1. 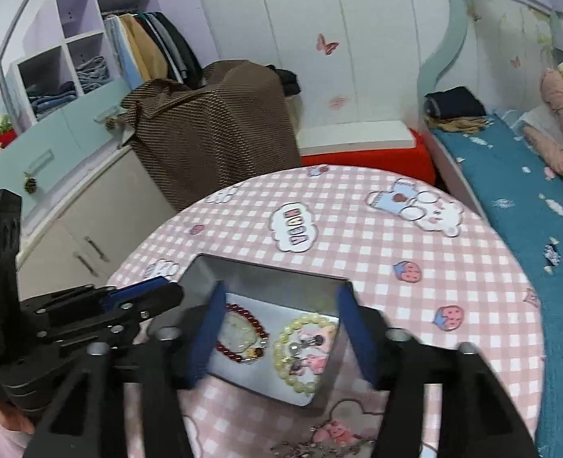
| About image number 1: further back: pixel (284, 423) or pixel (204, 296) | pixel (204, 296) |
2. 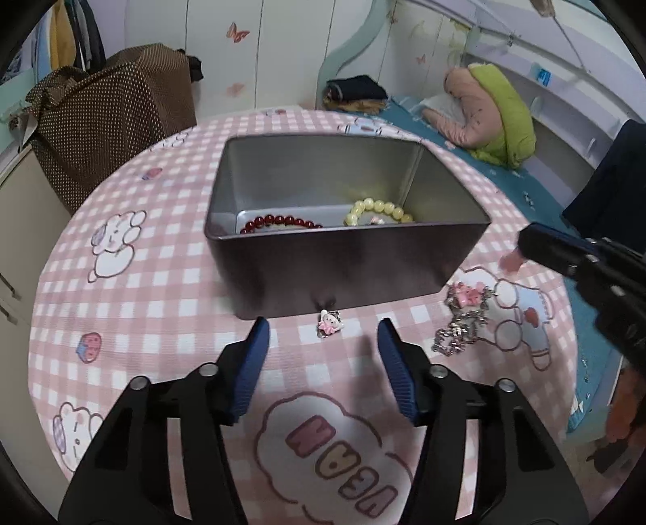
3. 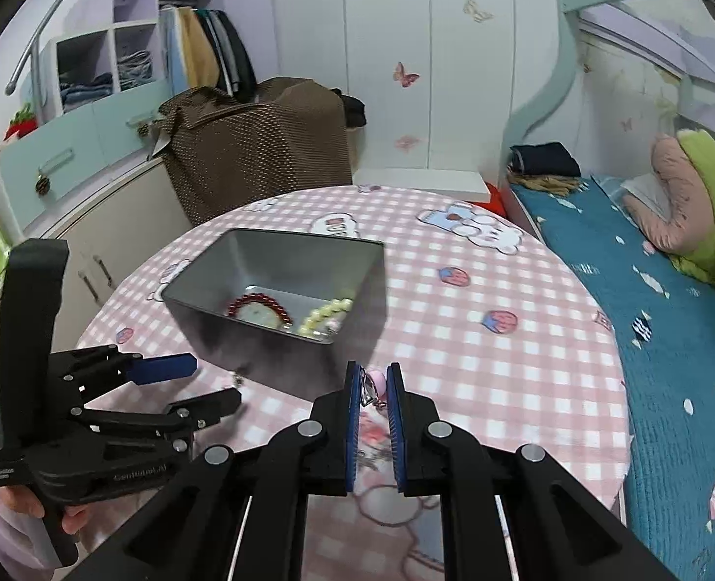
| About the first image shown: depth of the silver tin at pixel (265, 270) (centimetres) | 19.7 |
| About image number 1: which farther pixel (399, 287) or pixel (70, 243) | pixel (70, 243) |
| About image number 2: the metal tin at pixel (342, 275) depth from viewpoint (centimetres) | 11.9 |
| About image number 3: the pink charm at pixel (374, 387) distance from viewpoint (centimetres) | 12.5 |
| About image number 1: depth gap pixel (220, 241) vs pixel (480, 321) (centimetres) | 17.7 |
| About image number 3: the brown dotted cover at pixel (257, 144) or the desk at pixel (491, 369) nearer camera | desk |
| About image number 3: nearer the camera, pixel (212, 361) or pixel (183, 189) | pixel (212, 361) |
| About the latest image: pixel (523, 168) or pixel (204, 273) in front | pixel (204, 273) |
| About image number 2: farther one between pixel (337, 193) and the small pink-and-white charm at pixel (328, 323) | pixel (337, 193) |
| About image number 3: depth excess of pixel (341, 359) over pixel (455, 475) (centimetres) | 9.9 |
